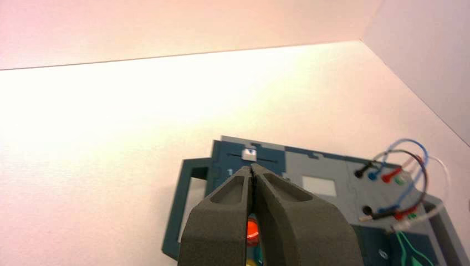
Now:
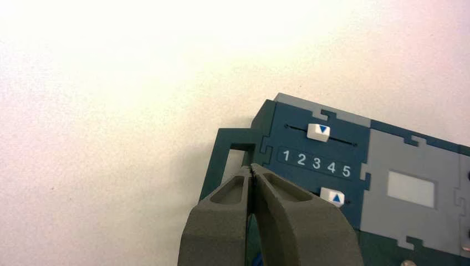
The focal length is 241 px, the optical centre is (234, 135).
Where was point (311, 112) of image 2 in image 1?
[244, 145]
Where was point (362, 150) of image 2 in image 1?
[281, 164]
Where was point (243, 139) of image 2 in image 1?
[200, 164]
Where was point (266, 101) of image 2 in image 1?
[213, 140]
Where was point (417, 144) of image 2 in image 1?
[317, 158]
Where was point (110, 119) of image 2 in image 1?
[101, 173]
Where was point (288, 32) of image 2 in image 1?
[230, 105]
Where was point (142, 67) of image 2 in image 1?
[126, 135]
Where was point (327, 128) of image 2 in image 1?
[253, 150]
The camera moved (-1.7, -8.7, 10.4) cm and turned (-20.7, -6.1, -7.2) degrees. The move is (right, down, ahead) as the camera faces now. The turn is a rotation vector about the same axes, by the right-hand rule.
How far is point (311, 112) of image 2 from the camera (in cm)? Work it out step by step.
Same point in image 1: (244, 145)
Lens distortion: small
With the camera's turn undone = (244, 145) rotated by (20.7, 6.1, 7.2) degrees = (276, 58)
Disparity in y = 58 − 112 = -54 px
Pixels from centre = 58 − 135 = -77 px
Depth = (focal length × move down − pixels from centre × move ahead) ÷ disparity = (241 × (-8.7) − (-77) × 10.4) ÷ (-54) = (-2096.7 − (-800.8)) ÷ (-54) = -1295.9 ÷ (-54) = 24.0 cm
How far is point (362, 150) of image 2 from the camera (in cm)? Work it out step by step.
Same point in image 1: (281, 164)
Lens distortion: small
With the camera's turn undone = (281, 164) rotated by (20.7, 6.1, 7.2) degrees = (311, 83)
Disparity in y = 83 − 150 = -67 px
Pixels from centre = 83 − 135 = -52 px
Depth = (focal length × move down − pixels from centre × move ahead) ÷ disparity = (241 × (-8.7) − (-52) × 10.4) ÷ (-67) = (-2096.7 − (-540.8)) ÷ (-67) = -1555.9 ÷ (-67) = 23.2 cm
